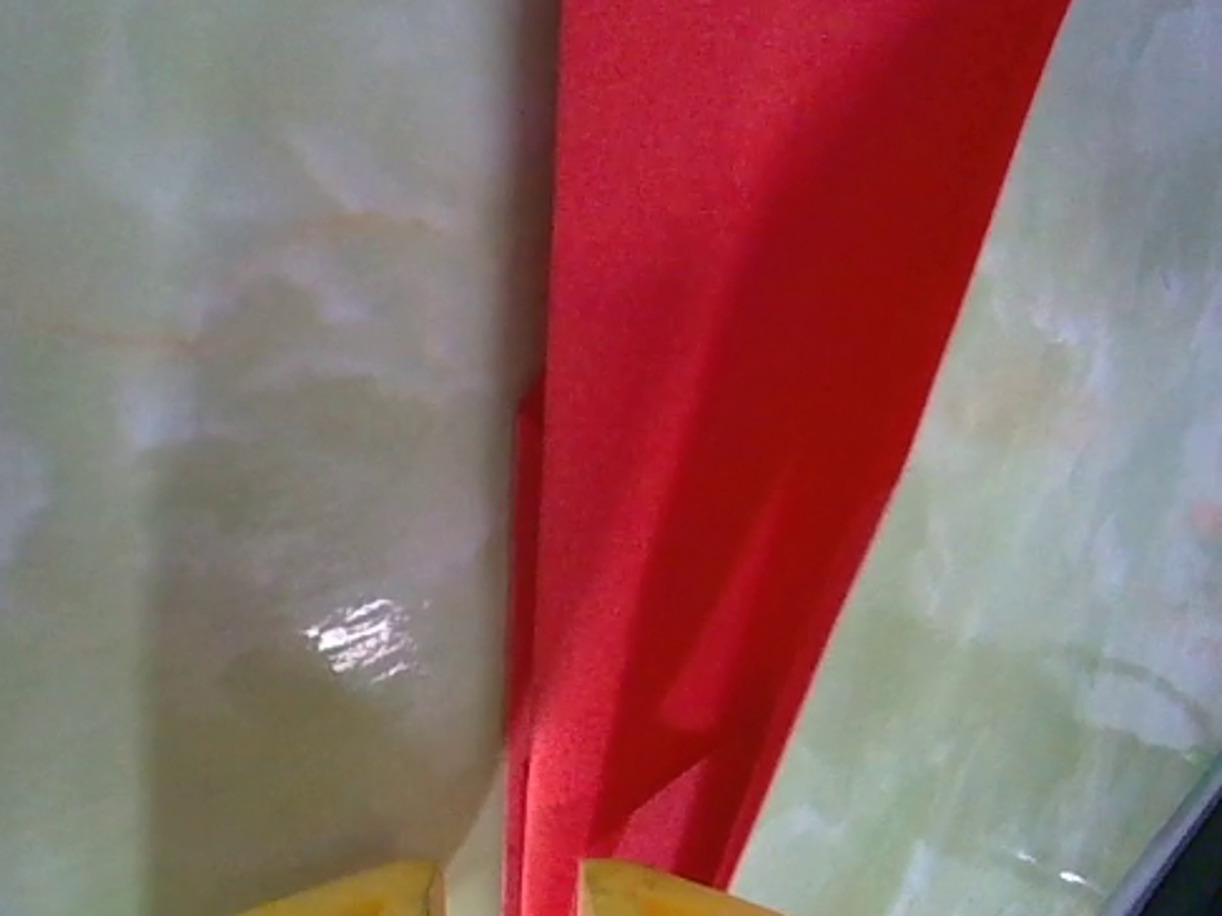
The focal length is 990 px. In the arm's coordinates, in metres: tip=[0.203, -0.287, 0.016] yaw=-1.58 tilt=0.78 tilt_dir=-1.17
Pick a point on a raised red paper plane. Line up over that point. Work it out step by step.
Raised red paper plane: at (751, 312)
Spot straight below the gripper: (475, 823)
Offset right in the picture ≈ 0.037 m
Offset up in the picture ≈ 0.050 m
Picture right, in the arm's axes = (cos(yaw), sin(yaw)) = (cos(-1.58), sin(-1.58)) = (-0.009, -1.000)
Picture up, in the arm's axes = (-sin(yaw), cos(yaw)) = (1.000, -0.009)
Move = offset right × picture right + offset up × picture up = 0.037 × (-0.009, -1.000) + 0.050 × (1.000, -0.009) = (0.050, -0.037) m
New position = tip + move = (0.203, -0.287) + (0.050, -0.037) = (0.253, -0.324) m
Distance to move = √(0.050² + (-0.037)²) = 0.062 m
Lined up before moving (within 0.02 m)? 0.062 ≥ 0.02, so no
